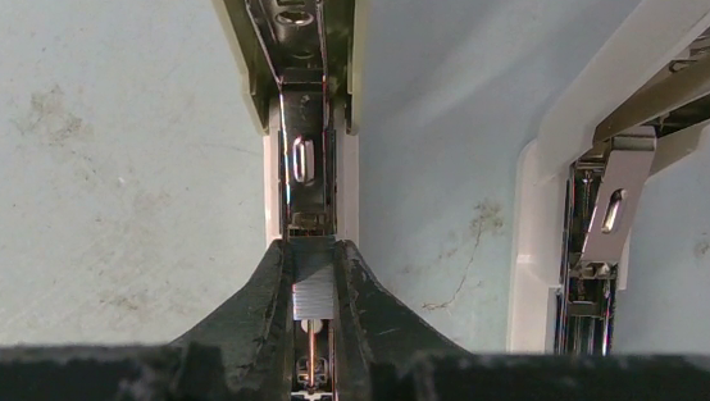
Tell me how far into the scene point (292,213) sits, measured from the camera. 14.4 centimeters
Tell me how far into the scene point (426,51) sits, measured from the camera. 17.7 centimeters
Tell me how far into the scene point (36,270) sits, measured from the camera. 18.4 centimeters
Tell me how far into the scene point (377,180) sits, measured from the camera. 18.2 centimeters
Tell me how far into the scene point (433,219) sits, measured from the camera. 18.5 centimeters
Tell me how far into the scene point (5,205) sits, measured from the camera. 18.0 centimeters
How far is point (60,203) from where the picture was taken? 18.1 centimeters
Q: distance between point (433,219) and point (292,213)? 5.9 centimeters
